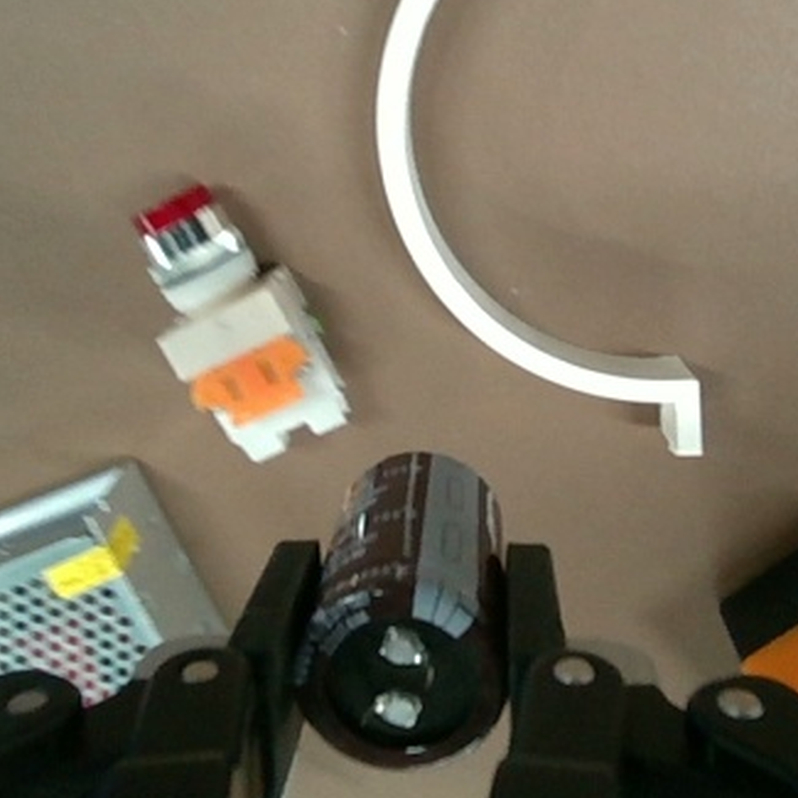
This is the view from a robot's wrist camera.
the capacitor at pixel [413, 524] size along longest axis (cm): 5
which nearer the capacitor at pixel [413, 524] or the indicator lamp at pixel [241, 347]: capacitor
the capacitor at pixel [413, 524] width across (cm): 3
